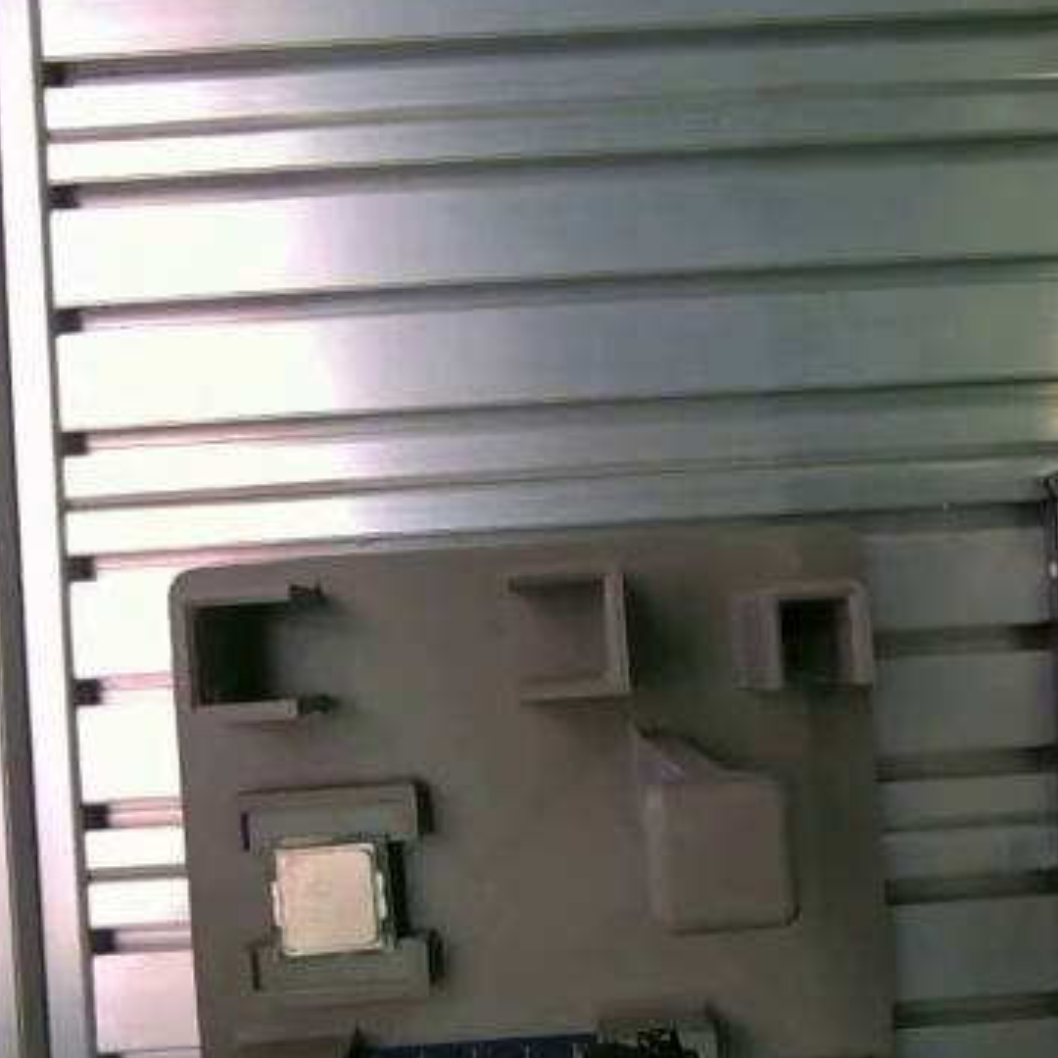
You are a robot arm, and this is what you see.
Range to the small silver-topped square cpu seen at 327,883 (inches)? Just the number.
13.9
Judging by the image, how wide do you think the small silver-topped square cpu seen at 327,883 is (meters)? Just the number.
0.034
